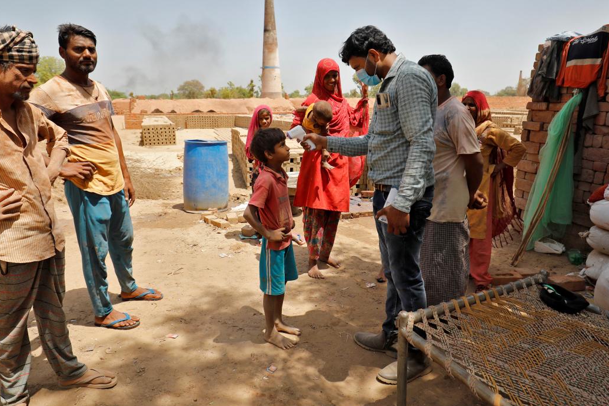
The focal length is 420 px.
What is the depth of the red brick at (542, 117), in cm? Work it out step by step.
Endpoints: (527, 114), (553, 116)
Real size ≈ 30.6 cm
Size in the image = √((553 − 527)² + (116 − 114)²) = 26 px
Depth = focal length × real size / size in the image = 420 × 30.6 / 26 = 494.3 cm
